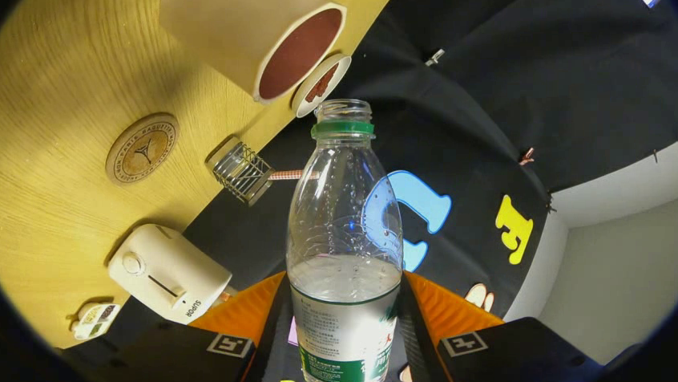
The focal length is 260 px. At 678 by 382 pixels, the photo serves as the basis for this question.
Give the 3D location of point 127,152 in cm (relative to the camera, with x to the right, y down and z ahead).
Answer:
(-19.5, -3.4, 18.0)

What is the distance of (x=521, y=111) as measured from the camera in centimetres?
94.0

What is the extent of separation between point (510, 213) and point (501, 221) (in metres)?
0.100

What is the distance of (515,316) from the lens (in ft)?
3.380

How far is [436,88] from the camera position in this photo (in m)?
0.996

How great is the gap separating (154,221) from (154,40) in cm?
31.7

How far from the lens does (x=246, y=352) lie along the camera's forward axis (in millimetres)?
69

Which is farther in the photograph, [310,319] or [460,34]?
[460,34]

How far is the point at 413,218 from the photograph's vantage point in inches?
33.22

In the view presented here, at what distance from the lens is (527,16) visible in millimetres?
561

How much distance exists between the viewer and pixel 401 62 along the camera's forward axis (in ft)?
3.117

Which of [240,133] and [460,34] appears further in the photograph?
[460,34]

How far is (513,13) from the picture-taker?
58.7 cm

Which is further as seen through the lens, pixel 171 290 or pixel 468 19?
pixel 468 19

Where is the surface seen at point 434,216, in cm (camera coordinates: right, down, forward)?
(33.5, 10.7, 88.0)

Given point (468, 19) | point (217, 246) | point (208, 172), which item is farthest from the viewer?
point (468, 19)

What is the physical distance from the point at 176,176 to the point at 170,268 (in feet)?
0.475

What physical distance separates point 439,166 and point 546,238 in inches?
40.23

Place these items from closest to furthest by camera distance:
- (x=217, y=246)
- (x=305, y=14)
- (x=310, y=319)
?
(x=305, y=14) → (x=310, y=319) → (x=217, y=246)

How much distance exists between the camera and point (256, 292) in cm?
12.1

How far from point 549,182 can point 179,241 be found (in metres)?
1.669

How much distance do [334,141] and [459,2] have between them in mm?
1061

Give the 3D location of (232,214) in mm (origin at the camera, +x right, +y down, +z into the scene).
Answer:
(-278, 75, 645)
